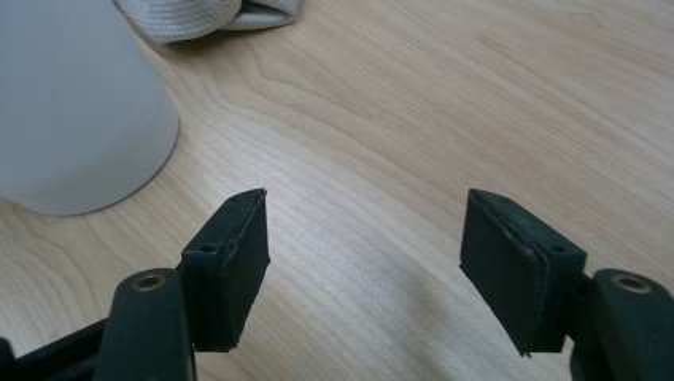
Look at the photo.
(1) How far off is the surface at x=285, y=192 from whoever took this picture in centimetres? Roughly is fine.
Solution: About 15 cm from the camera.
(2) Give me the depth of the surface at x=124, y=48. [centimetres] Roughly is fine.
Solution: Somewhere near 13 cm.
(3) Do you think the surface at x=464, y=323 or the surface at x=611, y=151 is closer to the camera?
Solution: That's the surface at x=464, y=323.
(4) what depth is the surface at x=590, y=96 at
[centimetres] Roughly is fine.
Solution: It's roughly 18 cm from the lens.
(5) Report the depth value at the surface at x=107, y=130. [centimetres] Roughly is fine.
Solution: It's 13 cm away.
